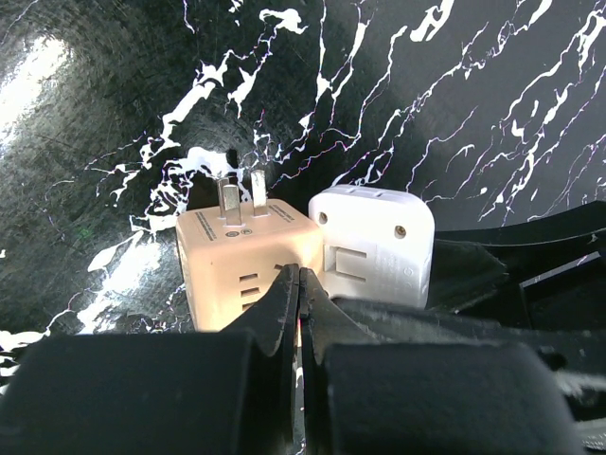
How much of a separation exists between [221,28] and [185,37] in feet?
0.054

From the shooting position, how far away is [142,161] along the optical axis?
16.9cm

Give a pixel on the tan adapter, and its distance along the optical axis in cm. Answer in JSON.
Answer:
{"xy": [241, 257], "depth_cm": 14.4}

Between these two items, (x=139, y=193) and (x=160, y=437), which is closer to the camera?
(x=160, y=437)

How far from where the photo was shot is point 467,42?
0.220 m

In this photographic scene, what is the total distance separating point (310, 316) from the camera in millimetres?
93

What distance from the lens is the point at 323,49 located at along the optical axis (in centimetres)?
18.6

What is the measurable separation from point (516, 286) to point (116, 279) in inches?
7.70

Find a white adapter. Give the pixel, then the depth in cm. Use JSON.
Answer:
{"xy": [374, 242], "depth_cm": 16.1}

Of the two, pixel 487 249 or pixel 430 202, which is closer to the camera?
pixel 487 249

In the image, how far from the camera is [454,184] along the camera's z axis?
253 mm

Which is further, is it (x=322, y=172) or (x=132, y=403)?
(x=322, y=172)

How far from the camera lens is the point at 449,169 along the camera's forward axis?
24.7cm

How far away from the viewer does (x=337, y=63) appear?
192 millimetres

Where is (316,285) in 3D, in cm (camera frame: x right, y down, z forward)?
(0.4, 1.8, 12.1)

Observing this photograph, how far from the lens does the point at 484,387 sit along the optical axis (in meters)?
0.031

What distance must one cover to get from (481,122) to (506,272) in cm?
11.9

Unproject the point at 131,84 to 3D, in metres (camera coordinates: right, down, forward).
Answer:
(-0.074, -0.063, 0.157)

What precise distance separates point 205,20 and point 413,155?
14.0 centimetres
